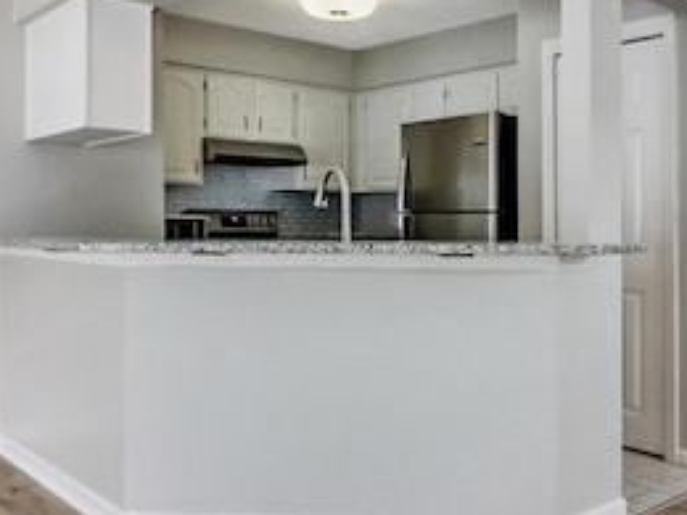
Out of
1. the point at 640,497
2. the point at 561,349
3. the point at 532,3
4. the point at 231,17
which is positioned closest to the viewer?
the point at 561,349

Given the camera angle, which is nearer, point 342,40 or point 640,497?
point 640,497

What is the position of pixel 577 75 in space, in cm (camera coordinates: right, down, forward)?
(82, -64, 276)

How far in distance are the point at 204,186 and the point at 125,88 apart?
2.24 meters

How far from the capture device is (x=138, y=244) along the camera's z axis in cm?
268

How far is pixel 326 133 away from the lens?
6.09 metres

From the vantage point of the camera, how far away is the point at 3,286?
12.7ft

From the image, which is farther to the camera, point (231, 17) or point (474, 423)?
point (231, 17)

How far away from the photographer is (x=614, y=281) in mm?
2941

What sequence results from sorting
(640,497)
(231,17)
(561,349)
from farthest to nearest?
1. (231,17)
2. (640,497)
3. (561,349)

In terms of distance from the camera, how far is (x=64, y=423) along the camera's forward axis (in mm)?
3265

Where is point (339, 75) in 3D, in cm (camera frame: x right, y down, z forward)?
(-3, -143, 619)

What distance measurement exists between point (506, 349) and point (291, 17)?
10.8ft

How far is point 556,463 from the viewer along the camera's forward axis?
106 inches

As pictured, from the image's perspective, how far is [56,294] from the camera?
3290 millimetres

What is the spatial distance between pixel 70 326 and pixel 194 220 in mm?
2173

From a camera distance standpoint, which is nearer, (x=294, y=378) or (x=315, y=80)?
(x=294, y=378)

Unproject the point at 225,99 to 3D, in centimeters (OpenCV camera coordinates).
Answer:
(-81, -110, 547)

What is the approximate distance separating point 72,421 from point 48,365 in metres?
0.32

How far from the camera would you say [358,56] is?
6.27 m

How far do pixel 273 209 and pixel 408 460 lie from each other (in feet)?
11.9

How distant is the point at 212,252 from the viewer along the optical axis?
102 inches

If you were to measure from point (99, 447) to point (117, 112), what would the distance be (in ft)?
4.77
